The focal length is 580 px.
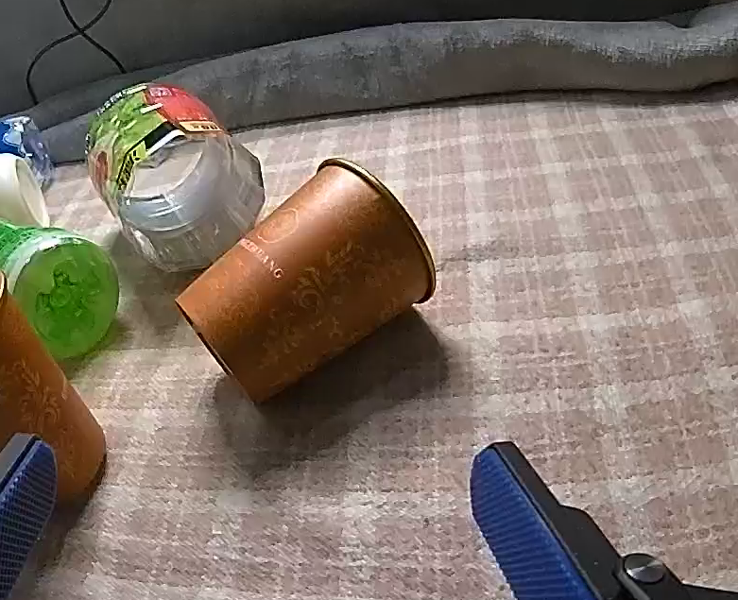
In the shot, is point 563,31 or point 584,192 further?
point 563,31

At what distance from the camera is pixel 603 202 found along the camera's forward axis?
0.937 feet

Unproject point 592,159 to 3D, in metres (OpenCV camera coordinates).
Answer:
(0.131, -0.079, 0.313)

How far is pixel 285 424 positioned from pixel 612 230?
0.592ft

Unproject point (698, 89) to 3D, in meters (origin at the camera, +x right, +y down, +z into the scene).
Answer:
(0.238, -0.142, 0.343)

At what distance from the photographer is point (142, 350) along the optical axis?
26.8cm

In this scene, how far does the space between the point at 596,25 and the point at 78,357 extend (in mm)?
382

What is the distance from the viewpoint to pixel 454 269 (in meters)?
0.270

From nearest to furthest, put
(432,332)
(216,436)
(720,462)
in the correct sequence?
(720,462), (216,436), (432,332)

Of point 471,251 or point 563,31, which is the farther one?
point 563,31

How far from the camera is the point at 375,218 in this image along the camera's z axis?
0.682ft

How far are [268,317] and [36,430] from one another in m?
0.094

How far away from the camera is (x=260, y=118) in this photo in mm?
409

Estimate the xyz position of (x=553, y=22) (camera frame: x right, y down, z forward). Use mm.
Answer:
(131, -182, 347)

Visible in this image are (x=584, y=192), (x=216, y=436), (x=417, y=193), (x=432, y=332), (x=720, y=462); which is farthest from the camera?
(x=417, y=193)

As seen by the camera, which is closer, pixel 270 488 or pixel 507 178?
pixel 270 488

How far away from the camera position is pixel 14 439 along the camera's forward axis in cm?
9.5

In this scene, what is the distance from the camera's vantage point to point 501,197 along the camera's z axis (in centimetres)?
30.5

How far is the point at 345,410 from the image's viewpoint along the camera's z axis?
8.76 inches

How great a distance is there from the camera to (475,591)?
6.46 inches

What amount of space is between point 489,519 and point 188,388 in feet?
0.556

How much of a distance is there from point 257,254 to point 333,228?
2.9 cm

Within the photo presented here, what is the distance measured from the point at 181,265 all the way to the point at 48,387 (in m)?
0.123
